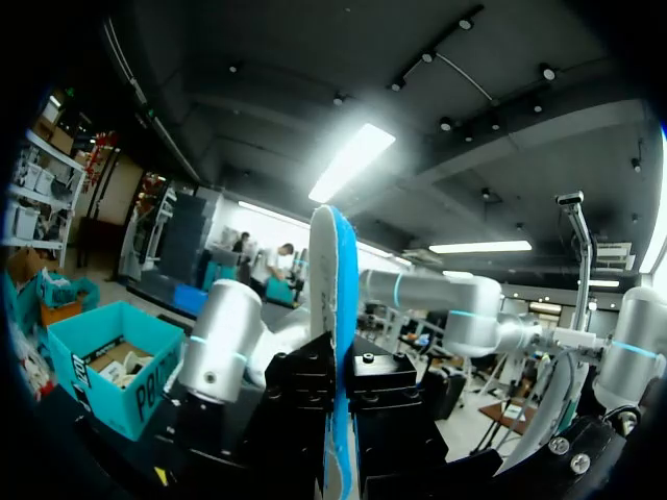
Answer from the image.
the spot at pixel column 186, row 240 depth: 156.4cm
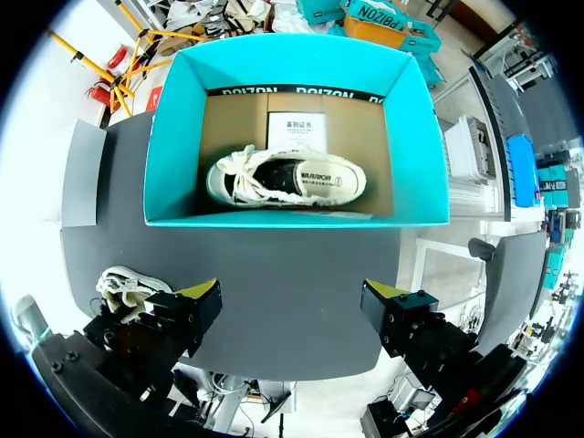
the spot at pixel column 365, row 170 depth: 34.2cm
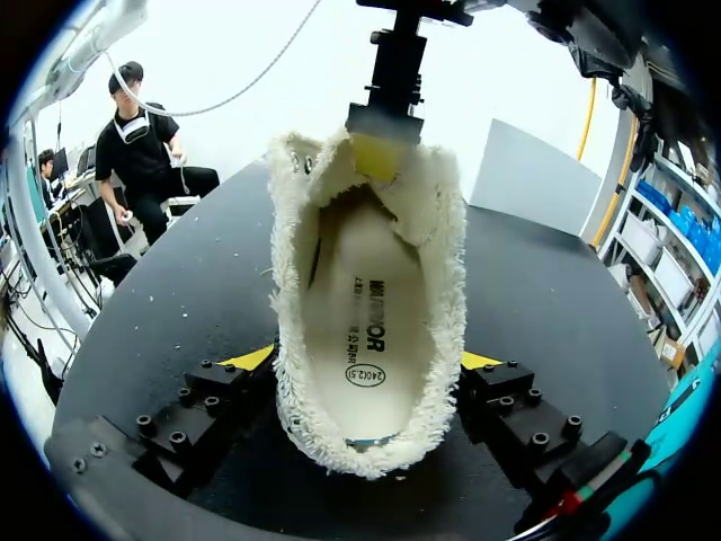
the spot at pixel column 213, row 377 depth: 6.5cm
